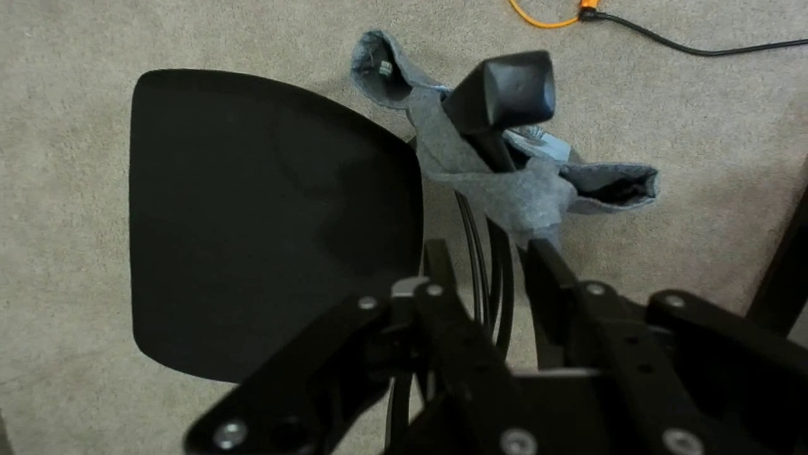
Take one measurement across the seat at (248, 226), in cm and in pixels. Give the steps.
Real size ≈ 42.3 cm
Edge pixels: (129, 226), (423, 226)
Size in the image = 423 - 129 = 294 px
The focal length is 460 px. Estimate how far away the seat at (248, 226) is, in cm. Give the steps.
Distance = focal length · real size / size in the image = 460 · 42.3 / 294 = 66.2 cm
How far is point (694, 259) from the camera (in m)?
1.00
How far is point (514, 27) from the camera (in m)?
0.97
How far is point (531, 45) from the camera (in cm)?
96.9
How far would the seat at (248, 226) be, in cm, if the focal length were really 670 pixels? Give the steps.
Distance = focal length · real size / size in the image = 670 · 42.3 / 294 = 96.4 cm
